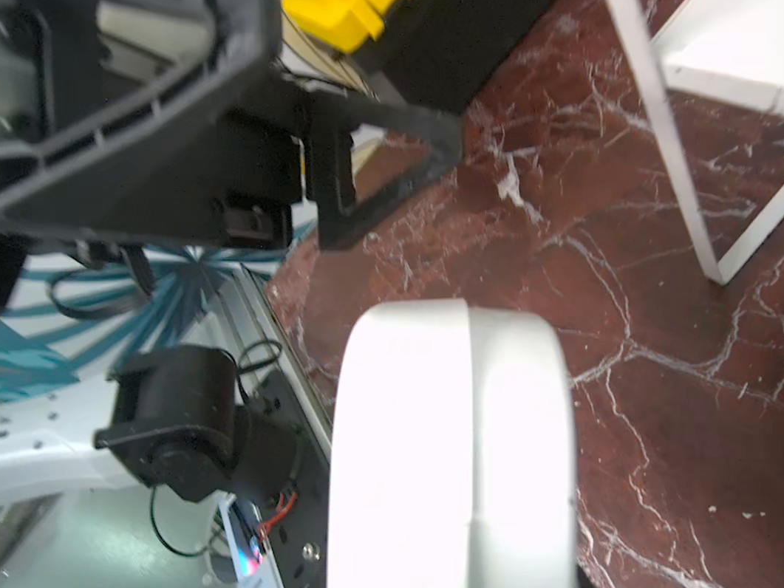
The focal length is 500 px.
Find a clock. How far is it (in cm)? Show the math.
Location: (451, 518)
Edges: (328, 525), (576, 529)
Size in the image = √((576 − 328)² + (529 − 525)²) = 248 px
Real size ≈ 3.8 cm
Distance from the camera = focal length × real size / size in the image = 500 × 3.8 / 248 = 7.7 cm
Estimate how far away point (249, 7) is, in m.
0.10
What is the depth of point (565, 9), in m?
0.51
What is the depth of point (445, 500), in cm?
7.4
